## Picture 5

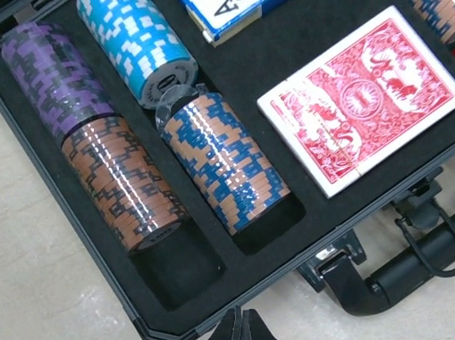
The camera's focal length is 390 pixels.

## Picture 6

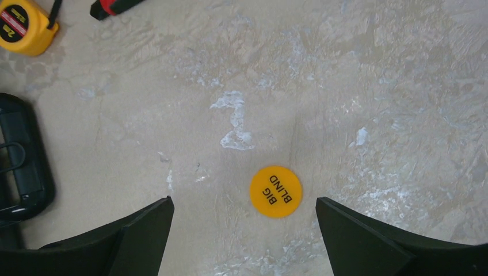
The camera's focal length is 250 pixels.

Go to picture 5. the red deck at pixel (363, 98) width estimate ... 91 mm.
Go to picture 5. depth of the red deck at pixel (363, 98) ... 204 mm.
